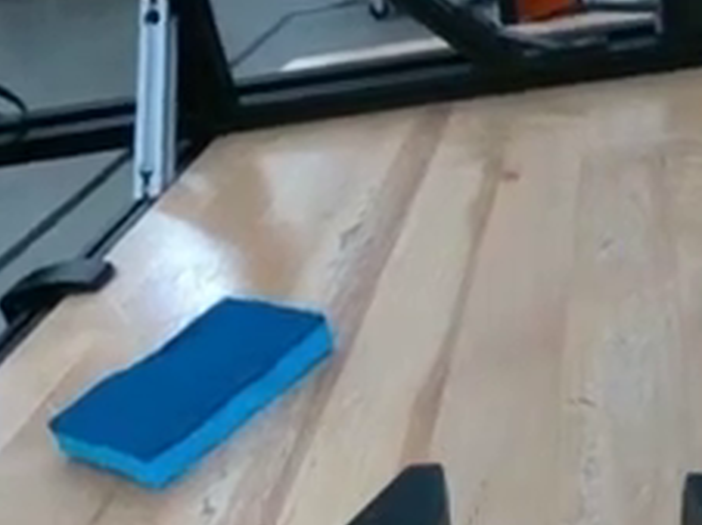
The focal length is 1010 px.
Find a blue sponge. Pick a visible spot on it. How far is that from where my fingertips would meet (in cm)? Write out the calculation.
Where the fingertips would meet: pixel (574, 507), depth ≈ 10.9 cm
Blue sponge: pixel (169, 408), depth ≈ 40.3 cm
Forward = object depth - fingertip depth = 40.3 - 10.9 = 29.4 cm
Right of the fingertips ≈ -13.4 cm
Down from the fingertips ≈ 1.1 cm
Straight-line distance = √(forward² + right² + down²) = √(29.4² + (-13.4)² + 1.1²) = 32.3 cm
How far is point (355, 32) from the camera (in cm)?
350.0
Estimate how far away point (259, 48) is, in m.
3.565
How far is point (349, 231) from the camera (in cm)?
55.2
